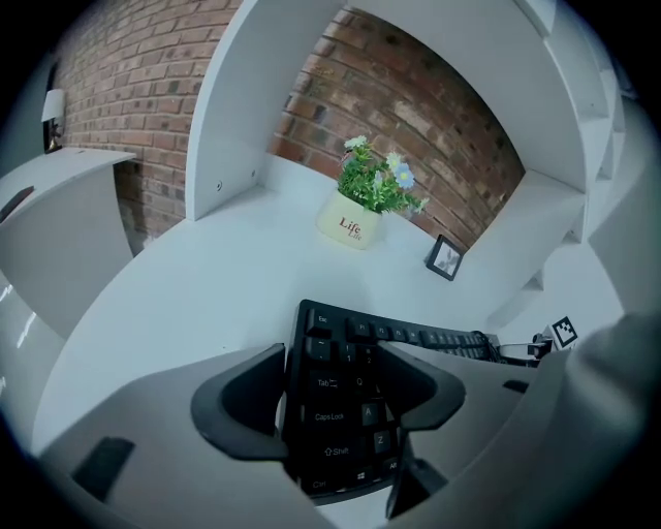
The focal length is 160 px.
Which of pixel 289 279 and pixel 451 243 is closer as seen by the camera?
pixel 289 279

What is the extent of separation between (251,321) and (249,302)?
0.020 meters

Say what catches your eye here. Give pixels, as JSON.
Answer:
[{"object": "keyboard", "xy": [413, 336]}]

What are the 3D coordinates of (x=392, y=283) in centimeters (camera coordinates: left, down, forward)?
(-11.8, 3.4, 28.1)

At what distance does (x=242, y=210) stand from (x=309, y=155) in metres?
0.256

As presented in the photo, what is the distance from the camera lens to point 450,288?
430mm

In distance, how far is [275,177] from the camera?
320 mm

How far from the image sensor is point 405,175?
0.184 metres

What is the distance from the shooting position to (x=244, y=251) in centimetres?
17.4

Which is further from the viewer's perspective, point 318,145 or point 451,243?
point 451,243

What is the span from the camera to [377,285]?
0.829ft

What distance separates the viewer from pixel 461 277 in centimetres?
45.8

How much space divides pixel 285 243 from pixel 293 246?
1.3cm

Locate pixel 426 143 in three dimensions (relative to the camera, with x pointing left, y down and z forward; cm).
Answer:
(-26.5, -34.0, 32.6)

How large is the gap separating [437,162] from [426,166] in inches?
1.60

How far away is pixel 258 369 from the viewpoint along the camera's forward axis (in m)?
0.070

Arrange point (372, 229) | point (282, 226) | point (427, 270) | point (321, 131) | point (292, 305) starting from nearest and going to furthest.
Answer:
point (292, 305) → point (282, 226) → point (372, 229) → point (321, 131) → point (427, 270)

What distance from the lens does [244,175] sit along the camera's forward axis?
24.8 cm
